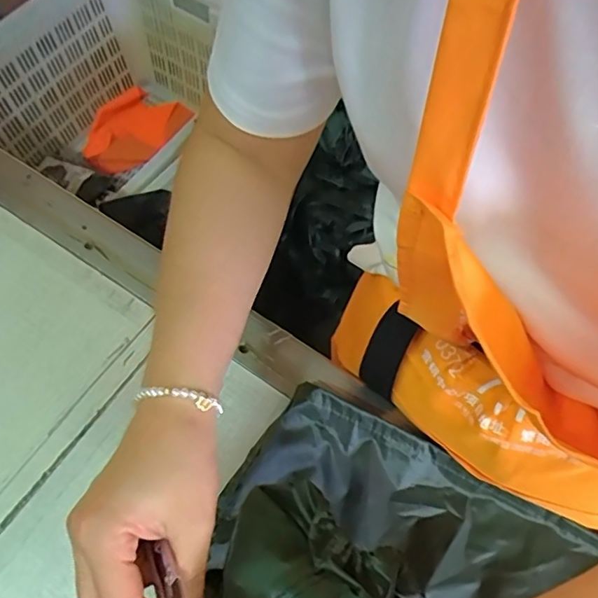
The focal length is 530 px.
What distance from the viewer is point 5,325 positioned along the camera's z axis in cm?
47.1

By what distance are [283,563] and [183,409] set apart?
0.10 metres

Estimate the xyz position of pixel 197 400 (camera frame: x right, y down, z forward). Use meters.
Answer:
(-0.054, 0.055, 0.283)

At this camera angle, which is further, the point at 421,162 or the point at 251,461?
the point at 251,461

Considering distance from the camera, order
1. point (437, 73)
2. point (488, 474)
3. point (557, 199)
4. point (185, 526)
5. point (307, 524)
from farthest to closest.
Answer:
1. point (488, 474)
2. point (307, 524)
3. point (185, 526)
4. point (557, 199)
5. point (437, 73)

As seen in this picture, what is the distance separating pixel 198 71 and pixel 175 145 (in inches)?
21.11

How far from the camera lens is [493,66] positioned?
17.3cm

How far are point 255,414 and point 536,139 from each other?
0.32 meters

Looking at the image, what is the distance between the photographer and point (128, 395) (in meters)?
0.45

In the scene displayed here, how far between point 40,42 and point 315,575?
1.51 m

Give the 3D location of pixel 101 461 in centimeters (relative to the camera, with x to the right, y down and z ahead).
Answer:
(-15.9, 13.1, 42.7)

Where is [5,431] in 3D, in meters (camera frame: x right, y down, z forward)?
(-0.241, 0.109, 0.433)

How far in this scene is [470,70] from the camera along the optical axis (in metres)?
0.18

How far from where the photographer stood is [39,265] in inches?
19.64

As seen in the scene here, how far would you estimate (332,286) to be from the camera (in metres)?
1.18

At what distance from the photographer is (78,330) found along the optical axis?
47.6cm

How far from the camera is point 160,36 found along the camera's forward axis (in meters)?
1.54

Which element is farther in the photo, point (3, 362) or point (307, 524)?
point (3, 362)

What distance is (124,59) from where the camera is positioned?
1597 mm

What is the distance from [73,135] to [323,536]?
1551 mm

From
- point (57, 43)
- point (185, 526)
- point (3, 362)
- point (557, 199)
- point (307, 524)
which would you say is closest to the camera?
point (557, 199)

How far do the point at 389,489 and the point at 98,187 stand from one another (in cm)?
123.6

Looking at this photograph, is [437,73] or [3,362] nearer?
[437,73]
